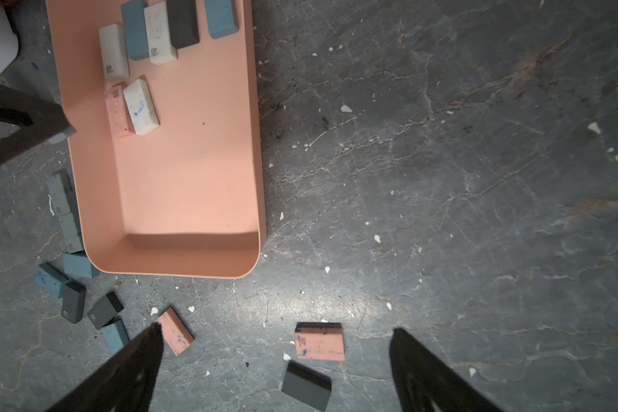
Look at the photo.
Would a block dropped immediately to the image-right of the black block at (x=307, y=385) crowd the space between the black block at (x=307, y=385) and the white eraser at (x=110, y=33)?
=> No.
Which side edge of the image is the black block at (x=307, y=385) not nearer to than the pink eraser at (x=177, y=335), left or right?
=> Left.
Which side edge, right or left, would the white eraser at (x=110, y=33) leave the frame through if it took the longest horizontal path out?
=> Right.
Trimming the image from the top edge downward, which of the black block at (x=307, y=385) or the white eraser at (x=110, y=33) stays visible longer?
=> The black block.
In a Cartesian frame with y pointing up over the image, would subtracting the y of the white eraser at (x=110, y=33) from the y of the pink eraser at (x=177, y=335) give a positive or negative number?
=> Negative.
